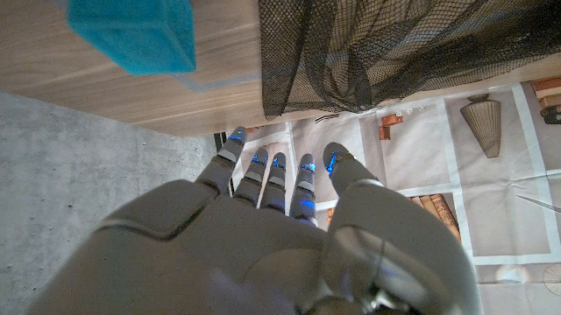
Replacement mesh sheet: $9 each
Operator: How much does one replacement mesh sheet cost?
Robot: $9
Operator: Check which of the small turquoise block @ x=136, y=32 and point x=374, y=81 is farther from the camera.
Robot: Point x=374, y=81
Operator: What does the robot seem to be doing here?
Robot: It seems to be reaching its hand toward the items on a wooden surface.
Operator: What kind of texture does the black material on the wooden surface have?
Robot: An open mesh, like netting
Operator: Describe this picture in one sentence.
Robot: A dark robotic hand with its fingers extended is near a wood-grain surface holding a turquoise object and a piece of black netting, with a printed backdrop behind.
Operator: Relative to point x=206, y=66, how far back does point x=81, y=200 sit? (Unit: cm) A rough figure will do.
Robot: About 8 centimetres
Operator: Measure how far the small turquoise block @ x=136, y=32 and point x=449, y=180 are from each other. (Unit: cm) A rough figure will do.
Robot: About 59 centimetres
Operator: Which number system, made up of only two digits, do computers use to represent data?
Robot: Binary
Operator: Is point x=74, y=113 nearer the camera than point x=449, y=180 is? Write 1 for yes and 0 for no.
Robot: 1
